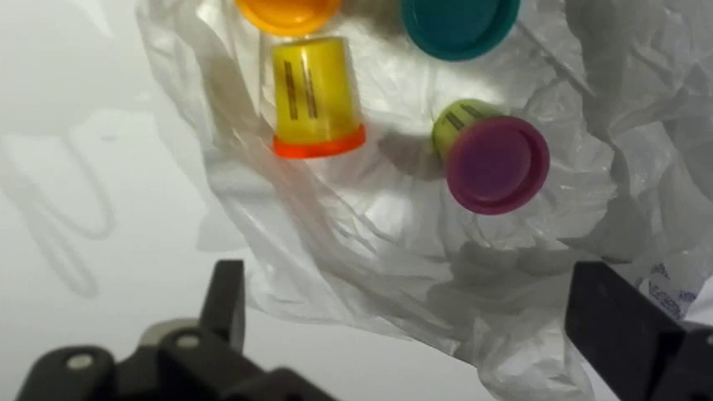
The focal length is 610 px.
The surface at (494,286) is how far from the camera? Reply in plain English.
It's 385 mm away.
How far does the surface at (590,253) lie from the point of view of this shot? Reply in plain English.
I'd say 382 mm.
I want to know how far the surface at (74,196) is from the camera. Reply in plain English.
Roughly 379 mm.
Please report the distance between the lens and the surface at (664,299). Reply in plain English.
Somewhere near 343 mm.
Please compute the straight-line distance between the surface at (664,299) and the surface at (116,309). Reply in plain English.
They're about 349 mm apart.
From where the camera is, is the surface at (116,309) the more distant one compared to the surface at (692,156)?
yes
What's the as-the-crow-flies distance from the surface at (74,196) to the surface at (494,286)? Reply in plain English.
roughly 274 mm
